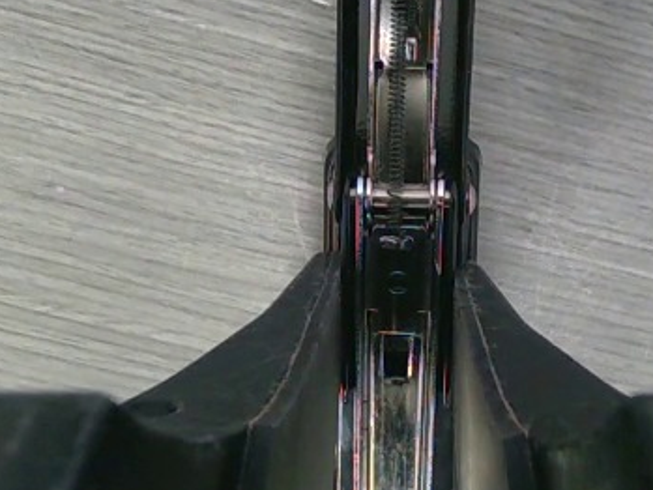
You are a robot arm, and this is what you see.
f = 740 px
> From where the camera is, is the point at (154, 479) the more distant one compared to the point at (38, 356)? True or false?
false
> In the actual world, the point at (154, 479) is how far from the point at (554, 0) (millimetres)? Roughly is fine.
It comes to 137 millimetres.
> Using depth, how far is the point at (601, 146) from the point at (85, 174) (millimetres)? Roughly is fine.
119 millimetres or so.
> Say how far the point at (38, 356) is from the point at (174, 77). Give it in millimetres. Roughly is fine.
My estimate is 78 millimetres.
> Does the point at (416, 296) lie beyond 60 millimetres of the camera? True or false?
true
> depth from camera for the point at (174, 77)
Give it in millimetres. Roughly is fine.
It's 166 millimetres away.
> Depth order question: does the point at (85, 174) come after the point at (554, 0) going away from the camera? True or false?
true
